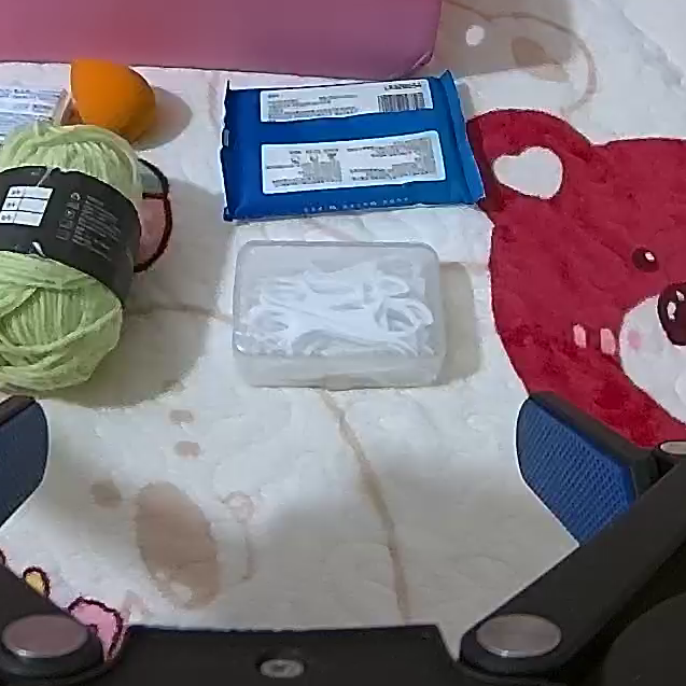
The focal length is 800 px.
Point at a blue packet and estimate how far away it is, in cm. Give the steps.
Location: (298, 151)
Endpoints: (221, 155), (467, 137)
Size in the image = sqrt((467 - 221)**2 + (155 - 137)**2) = 247 px
True size ~ 12.6 cm
Distance from the camera = focal length * true size / size in the image = 800 * 12.6 / 247 = 40.8 cm
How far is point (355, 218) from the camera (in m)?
0.39
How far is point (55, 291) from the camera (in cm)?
30.7
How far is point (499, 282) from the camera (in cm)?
36.6
